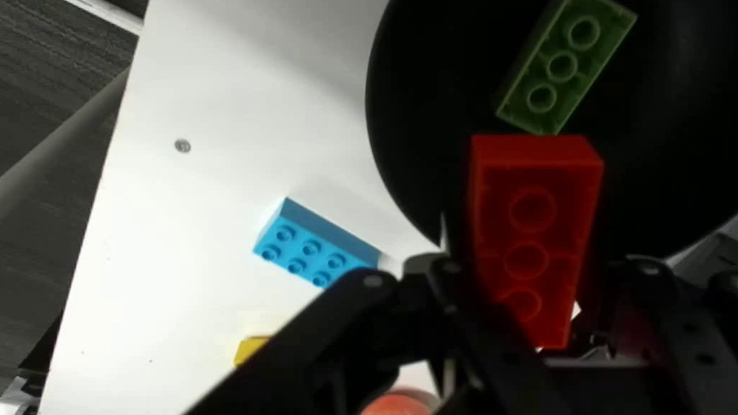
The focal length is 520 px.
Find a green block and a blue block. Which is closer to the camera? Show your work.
Green block: at (586, 23), depth ≈ 21.7 cm
Blue block: at (307, 244), depth ≈ 29.4 cm
Compare the depths: 21.7 < 29.4
Answer: green block
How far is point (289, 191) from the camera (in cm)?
29.6
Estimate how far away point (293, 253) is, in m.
0.301
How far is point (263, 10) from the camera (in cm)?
24.2
